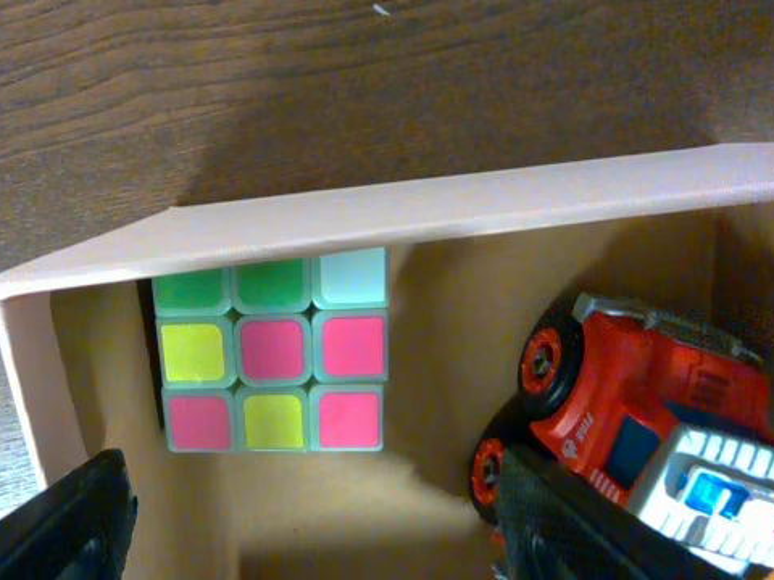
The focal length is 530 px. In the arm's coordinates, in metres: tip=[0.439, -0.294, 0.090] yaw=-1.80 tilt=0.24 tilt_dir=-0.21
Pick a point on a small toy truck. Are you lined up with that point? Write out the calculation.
Small toy truck: at (644, 393)
Going straight down, the gripper lands at: (317, 399)
Offset right in the picture ≈ 0.087 m
Offset up in the picture ≈ -0.002 m
Picture right, in the arm's axes = (cos(yaw), sin(yaw)) = (cos(-1.80), sin(-1.80)) = (-0.227, -0.974)
Picture up, in the arm's axes = (-sin(yaw), cos(yaw)) = (0.974, -0.227)
Move = offset right × picture right + offset up × picture up = 0.087 × (-0.227, -0.974) + (-0.002) × (0.974, -0.227) = (-0.022, -0.084) m
Target = tip + move = (0.439, -0.294) + (-0.022, -0.084) = (0.417, -0.378) m
Length of the move = √((-0.022)² + (-0.084)²) = 0.087 m
Lined up (within 0.02 m)? 0.087 ≥ 0.02, so no
